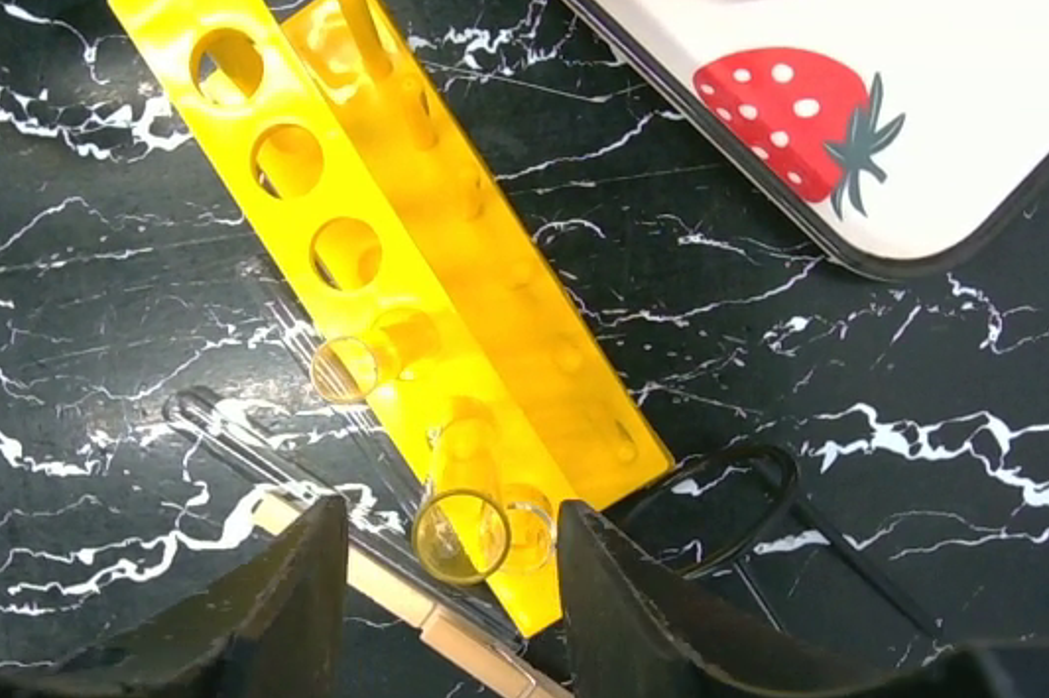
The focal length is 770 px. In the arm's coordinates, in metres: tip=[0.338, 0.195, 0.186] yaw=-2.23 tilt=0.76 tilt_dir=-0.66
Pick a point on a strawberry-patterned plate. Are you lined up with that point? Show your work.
Strawberry-patterned plate: at (888, 81)
Spot straight below the gripper: (456, 455)
Error right in the picture ≈ 0.170 m
Error up in the picture ≈ 0.130 m
Picture right, in the arm's axes = (cos(yaw), sin(yaw)) = (cos(-2.23), sin(-2.23)) = (-0.612, -0.790)
Picture up, in the arm's axes = (-sin(yaw), cos(yaw)) = (0.790, -0.612)
Move = error right × picture right + error up × picture up = 0.170 × (-0.612, -0.790) + 0.130 × (0.790, -0.612) = (-0.001, -0.214) m
Goal = tip + move = (0.338, 0.195) + (-0.001, -0.214) = (0.337, -0.019) m
Length of the move = √((-0.001)² + (-0.214)²) = 0.214 m
Lined up (within 0.02 m)? 0.214 ≥ 0.02, so no
